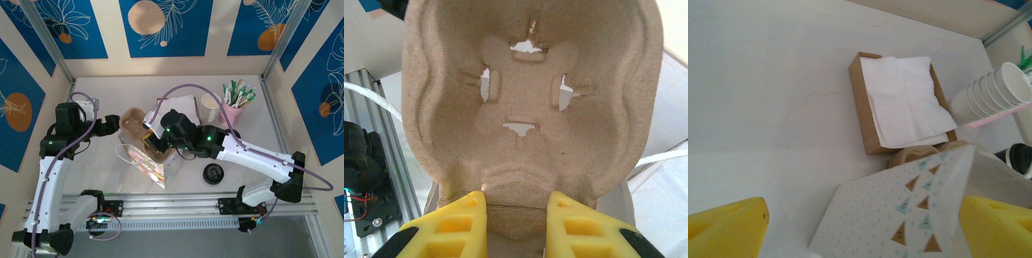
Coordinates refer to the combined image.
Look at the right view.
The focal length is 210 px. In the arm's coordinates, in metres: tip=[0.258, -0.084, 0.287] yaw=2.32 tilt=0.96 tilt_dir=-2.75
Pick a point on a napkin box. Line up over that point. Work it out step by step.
Napkin box: at (901, 103)
Where the gripper would land: (784, 220)
Gap right in the image: about 0.200 m
Gap up in the image: about 0.229 m
Image right, in the arm's axes = (cos(yaw), sin(yaw)) = (cos(2.32), sin(2.32)) = (-0.681, 0.732)
Image up, in the arm's axes = (-sin(yaw), cos(yaw)) = (-0.732, -0.681)
Move = gap right * image right + gap up * image up = 0.200 * (-0.681, 0.732) + 0.229 * (-0.732, -0.681) = (-0.304, -0.010) m
New position = tip + move = (0.258, -0.084) + (-0.304, -0.010) = (-0.046, -0.094) m
Distance to move = sqrt((-0.304)^2 + (-0.010)^2) = 0.304 m
Lined up to begin with (within 0.02 m)? 0.304 >= 0.02, so no
